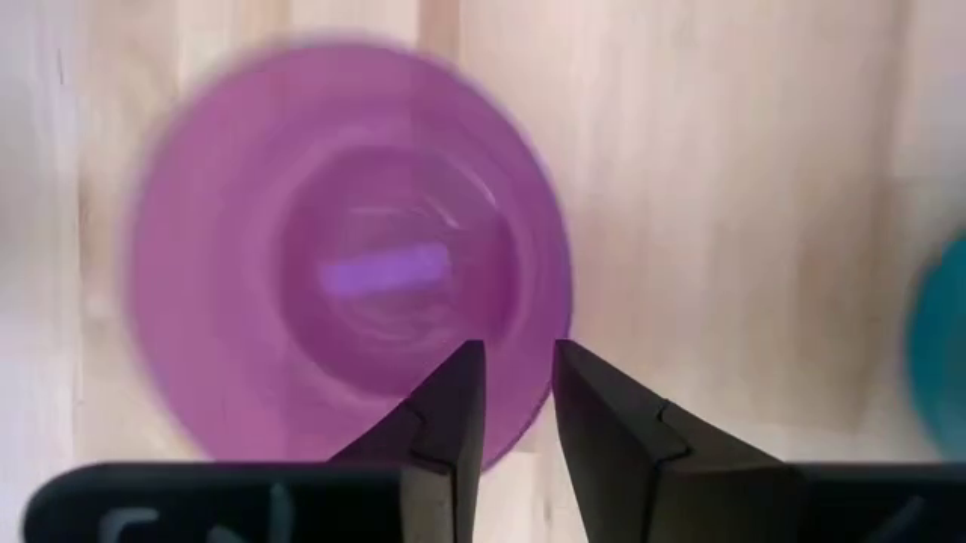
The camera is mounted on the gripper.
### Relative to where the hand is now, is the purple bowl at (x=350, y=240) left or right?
For the purple bowl at (x=350, y=240), it's left.

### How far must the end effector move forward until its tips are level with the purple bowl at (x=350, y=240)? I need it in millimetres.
60 mm from the fingertips.

